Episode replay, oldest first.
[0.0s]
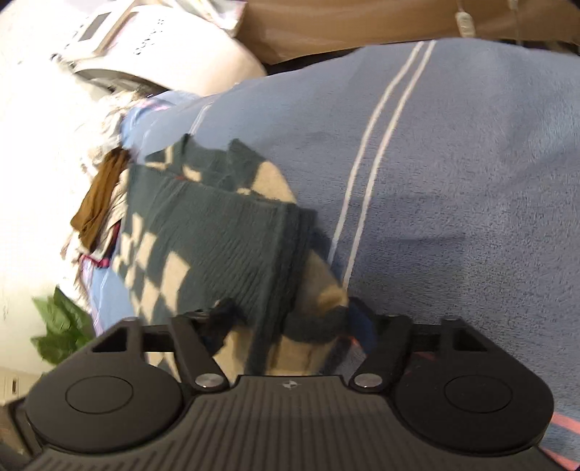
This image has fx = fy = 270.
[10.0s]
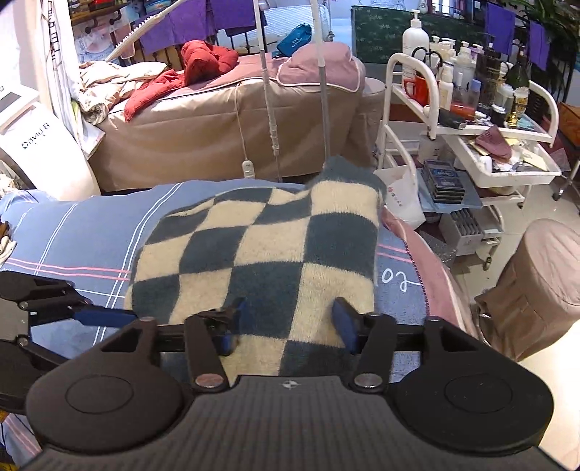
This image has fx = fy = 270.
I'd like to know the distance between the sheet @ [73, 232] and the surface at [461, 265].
Around 116.8 cm

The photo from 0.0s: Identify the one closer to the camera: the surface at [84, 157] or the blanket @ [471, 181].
The blanket @ [471, 181]

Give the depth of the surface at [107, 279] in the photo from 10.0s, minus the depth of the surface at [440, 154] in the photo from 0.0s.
19.7 cm

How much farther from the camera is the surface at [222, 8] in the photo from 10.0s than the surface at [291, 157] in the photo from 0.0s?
102.1 cm

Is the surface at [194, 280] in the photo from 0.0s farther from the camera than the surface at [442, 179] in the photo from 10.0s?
No

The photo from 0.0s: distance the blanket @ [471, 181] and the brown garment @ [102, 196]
Around 65.5 cm

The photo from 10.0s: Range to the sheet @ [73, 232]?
Around 41.8 cm

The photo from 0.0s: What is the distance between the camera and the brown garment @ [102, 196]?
Around 50.0 cm

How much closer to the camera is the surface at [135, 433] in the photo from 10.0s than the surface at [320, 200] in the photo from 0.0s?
14.1 cm

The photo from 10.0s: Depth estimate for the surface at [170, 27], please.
Around 132.1 cm

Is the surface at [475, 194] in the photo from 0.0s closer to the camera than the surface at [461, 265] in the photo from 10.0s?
Yes

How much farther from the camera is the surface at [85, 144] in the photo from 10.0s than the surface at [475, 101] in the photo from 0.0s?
86.9 cm

